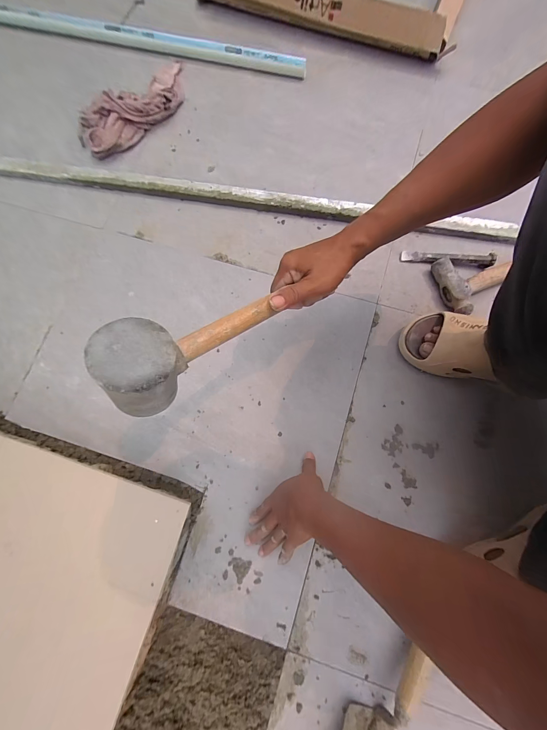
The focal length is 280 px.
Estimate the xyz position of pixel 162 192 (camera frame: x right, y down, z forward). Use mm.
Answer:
(-229, -358, 606)

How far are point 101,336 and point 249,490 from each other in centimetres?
35.8

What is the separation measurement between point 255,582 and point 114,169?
0.831m

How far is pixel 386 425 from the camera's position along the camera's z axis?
1.596 feet

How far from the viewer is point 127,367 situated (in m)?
0.225

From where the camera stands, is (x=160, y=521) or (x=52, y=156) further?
(x=52, y=156)

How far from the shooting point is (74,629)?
0.357 metres

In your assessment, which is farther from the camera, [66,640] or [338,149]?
[338,149]

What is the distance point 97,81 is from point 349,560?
1.133 m

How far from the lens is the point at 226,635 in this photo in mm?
455

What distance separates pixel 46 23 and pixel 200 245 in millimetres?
644

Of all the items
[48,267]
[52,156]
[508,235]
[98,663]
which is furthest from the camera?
[52,156]

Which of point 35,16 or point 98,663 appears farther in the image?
point 35,16

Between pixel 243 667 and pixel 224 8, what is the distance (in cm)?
136.2

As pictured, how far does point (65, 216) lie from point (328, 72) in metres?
0.678

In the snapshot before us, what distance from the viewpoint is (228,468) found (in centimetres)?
48.8

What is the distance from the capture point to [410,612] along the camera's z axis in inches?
8.21

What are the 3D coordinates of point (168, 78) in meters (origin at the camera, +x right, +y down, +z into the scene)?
(-0.236, -0.654, 0.669)

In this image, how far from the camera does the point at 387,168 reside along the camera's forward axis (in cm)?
62.3

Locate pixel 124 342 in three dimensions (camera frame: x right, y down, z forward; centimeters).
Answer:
(-11.8, -1.8, 23.1)

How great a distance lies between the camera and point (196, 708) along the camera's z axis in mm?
411

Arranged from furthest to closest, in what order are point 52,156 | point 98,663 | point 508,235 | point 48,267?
point 52,156, point 48,267, point 508,235, point 98,663

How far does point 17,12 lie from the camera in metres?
0.672
